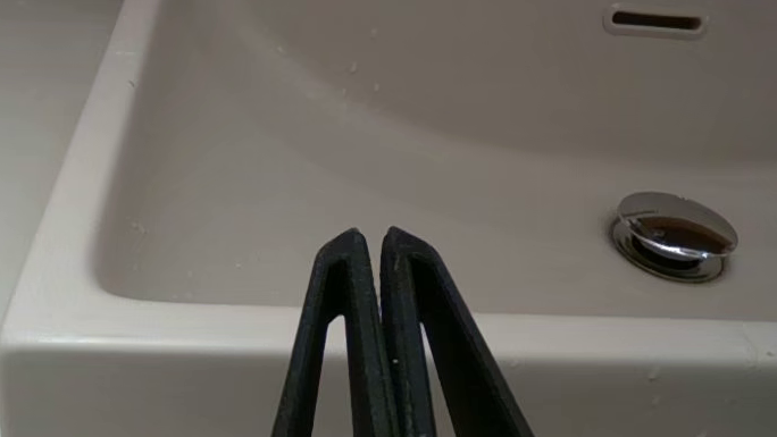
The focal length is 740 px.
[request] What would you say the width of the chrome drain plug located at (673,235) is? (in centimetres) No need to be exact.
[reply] 6 centimetres.
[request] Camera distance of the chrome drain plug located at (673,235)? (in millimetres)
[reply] 429 millimetres.
